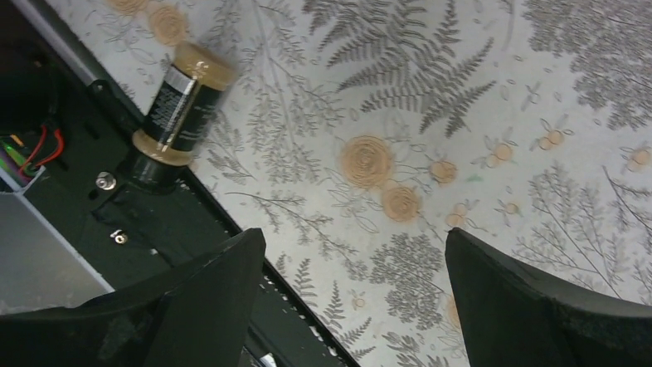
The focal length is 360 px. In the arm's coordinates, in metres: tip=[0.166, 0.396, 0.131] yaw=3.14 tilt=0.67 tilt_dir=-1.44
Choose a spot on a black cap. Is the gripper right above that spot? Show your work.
Black cap: pixel (153, 176)
Where the gripper would land: (372, 178)
Offset right in the picture ≈ -0.151 m
Offset up in the picture ≈ 0.007 m
Picture right, in the arm's axes = (cos(yaw), sin(yaw)) = (cos(3.14), sin(3.14)) = (-1.000, 0.002)
Picture up, in the arm's axes = (-sin(yaw), cos(yaw)) = (-0.002, -1.000)
Move = offset right × picture right + offset up × picture up = -0.151 × (-1.000, 0.002) + 0.007 × (-0.002, -1.000) = (0.151, -0.007) m
Target = tip + move = (0.166, 0.396) + (0.151, -0.007) = (0.317, 0.389) m
Distance to move = √(0.151² + (-0.007)²) = 0.151 m
Lined up (within 0.02 m)? 0.151 ≥ 0.02, so no
